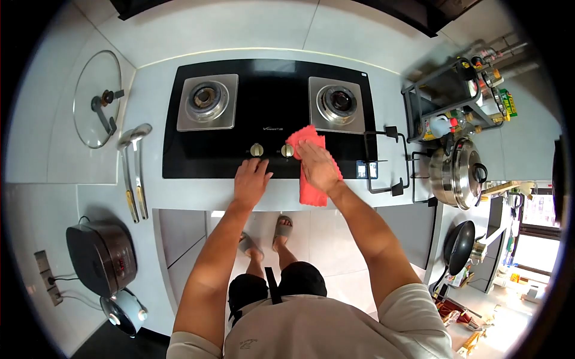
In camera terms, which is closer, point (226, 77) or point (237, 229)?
point (237, 229)

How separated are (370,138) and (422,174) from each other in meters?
0.32

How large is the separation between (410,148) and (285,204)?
0.85 metres

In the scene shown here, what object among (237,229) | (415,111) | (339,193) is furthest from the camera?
(415,111)

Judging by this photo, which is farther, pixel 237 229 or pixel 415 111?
pixel 415 111

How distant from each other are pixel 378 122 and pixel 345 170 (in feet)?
0.78

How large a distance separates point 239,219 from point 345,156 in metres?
0.39

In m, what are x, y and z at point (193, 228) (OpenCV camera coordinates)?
(-0.635, 0.324, 1.110)

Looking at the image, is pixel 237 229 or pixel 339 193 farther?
pixel 339 193

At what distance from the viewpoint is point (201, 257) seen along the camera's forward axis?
11.93 inches

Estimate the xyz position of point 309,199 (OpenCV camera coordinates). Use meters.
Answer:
(0.074, 0.058, 0.571)

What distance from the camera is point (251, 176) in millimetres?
482

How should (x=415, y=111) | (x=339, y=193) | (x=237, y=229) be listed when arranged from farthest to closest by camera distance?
(x=415, y=111)
(x=339, y=193)
(x=237, y=229)

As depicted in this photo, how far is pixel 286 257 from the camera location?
3.566 feet

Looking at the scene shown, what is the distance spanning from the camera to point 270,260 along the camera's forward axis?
1.15 meters

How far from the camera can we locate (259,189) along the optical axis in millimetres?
486

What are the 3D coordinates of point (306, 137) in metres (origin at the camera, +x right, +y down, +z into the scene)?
(0.062, -0.137, 0.563)

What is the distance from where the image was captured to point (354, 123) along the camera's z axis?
598 millimetres

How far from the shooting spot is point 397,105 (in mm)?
620

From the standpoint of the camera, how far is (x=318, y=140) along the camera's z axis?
0.57 m

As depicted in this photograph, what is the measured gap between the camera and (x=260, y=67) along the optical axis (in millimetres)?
714

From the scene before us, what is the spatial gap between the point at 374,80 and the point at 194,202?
0.81m

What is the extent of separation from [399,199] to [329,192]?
0.34 m
